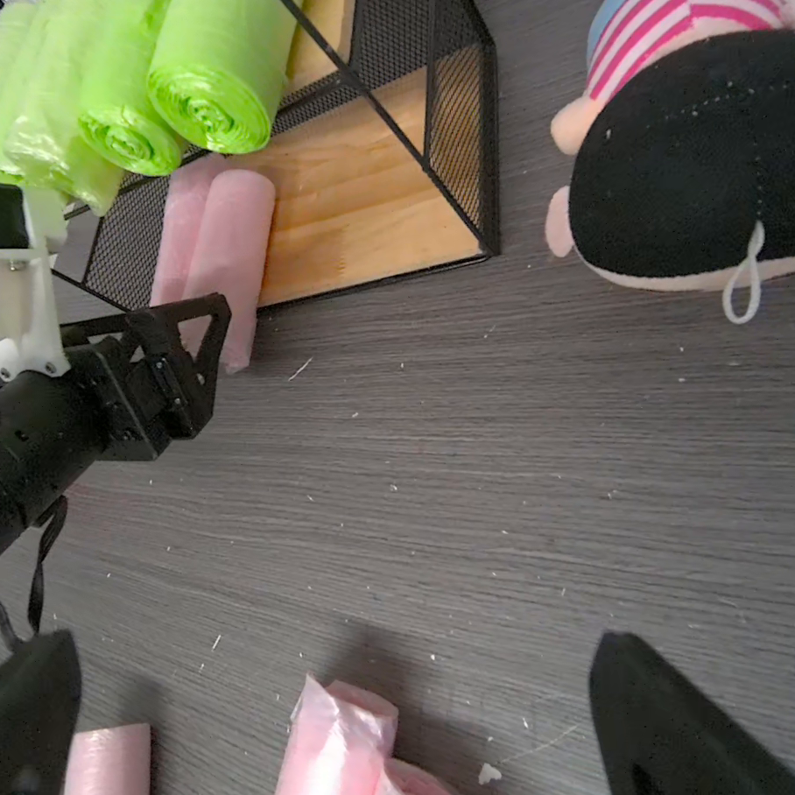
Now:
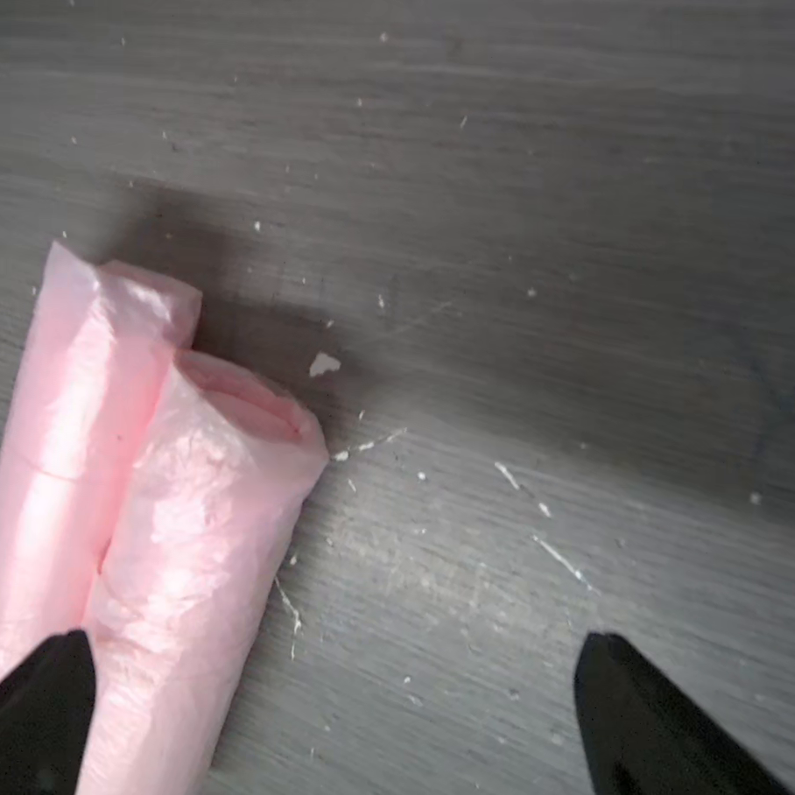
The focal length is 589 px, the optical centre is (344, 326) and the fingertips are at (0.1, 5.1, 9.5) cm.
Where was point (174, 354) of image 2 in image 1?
[383, 763]
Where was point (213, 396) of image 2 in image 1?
out of view
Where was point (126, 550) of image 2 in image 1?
out of view
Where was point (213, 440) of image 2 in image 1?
out of view
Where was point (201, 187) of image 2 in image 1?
[394, 626]
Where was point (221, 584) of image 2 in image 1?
out of view
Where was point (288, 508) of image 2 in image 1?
out of view
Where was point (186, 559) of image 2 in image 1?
out of view
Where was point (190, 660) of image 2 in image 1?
out of view
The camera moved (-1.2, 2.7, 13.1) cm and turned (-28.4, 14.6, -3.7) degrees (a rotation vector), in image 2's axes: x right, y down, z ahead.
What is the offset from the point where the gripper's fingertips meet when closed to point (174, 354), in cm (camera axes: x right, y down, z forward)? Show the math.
Match in image 1: (383, 763)
Lens distortion: small, but non-square pixels can throw off triangulation
Depth by eye ≈ 17.5 cm
Right of the camera = (x − centre x) × depth ÷ focal length = (174 − 344) × 17.5 ÷ 589 = -5.1 cm
Down from the camera = (y − centre y) × depth ÷ focal length = (354 − 326) × 17.5 ÷ 589 = 0.8 cm
Offset = (right, down, depth) − fingertips = (-5.1, 0.8, 17.5) − (0.1, 5.1, 9.5) = (-5.2, -4.3, 8.0) cm
Between the fingers? no
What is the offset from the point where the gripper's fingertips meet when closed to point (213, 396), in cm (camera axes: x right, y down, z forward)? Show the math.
Match in image 1: out of view, so can't triangulate
Depth by eye ≈ 16.4 cm
Right of the camera ≈ -3.7 cm
Down from the camera ≈ 1.8 cm
Offset = (right, down, depth) − fingertips = (-3.7, 1.8, 16.4) − (0.1, 5.1, 9.5) = (-3.8, -3.3, 6.9) cm
Between the fingers? no
